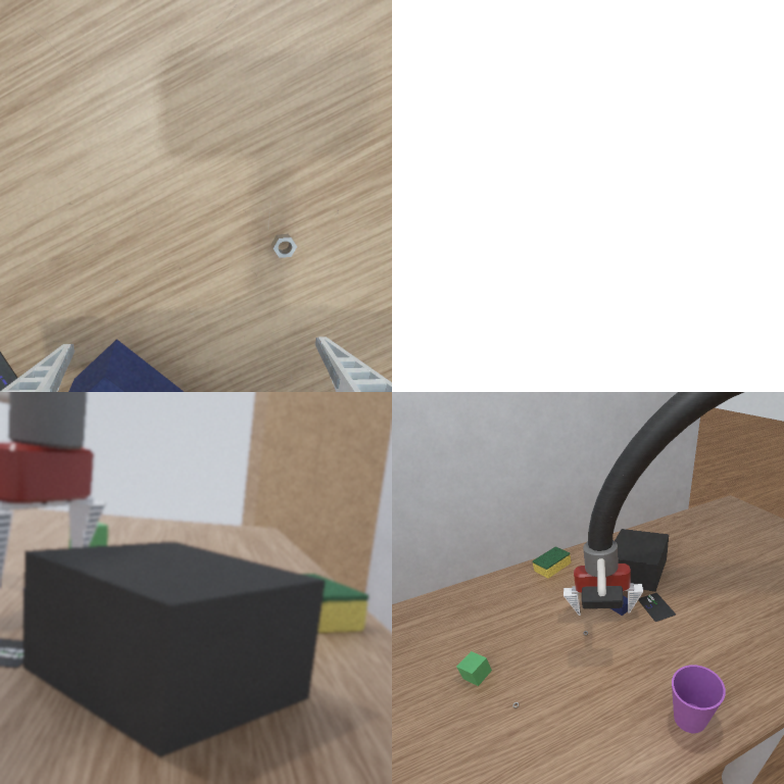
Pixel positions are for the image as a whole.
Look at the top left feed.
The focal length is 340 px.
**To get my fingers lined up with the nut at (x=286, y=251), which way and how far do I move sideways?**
Looks like 4 centimeters to the right.

